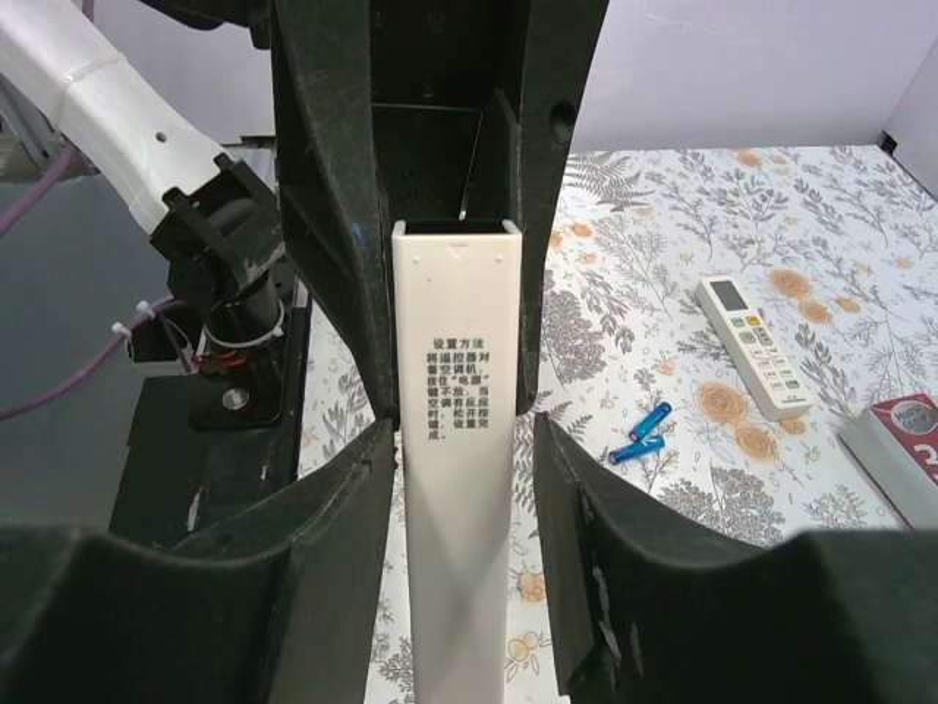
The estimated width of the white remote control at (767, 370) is 3.7 cm.
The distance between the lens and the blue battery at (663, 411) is 44.9 cm.
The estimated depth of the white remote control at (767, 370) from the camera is 46.4 cm.
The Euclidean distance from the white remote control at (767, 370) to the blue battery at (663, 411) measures 9.7 cm.
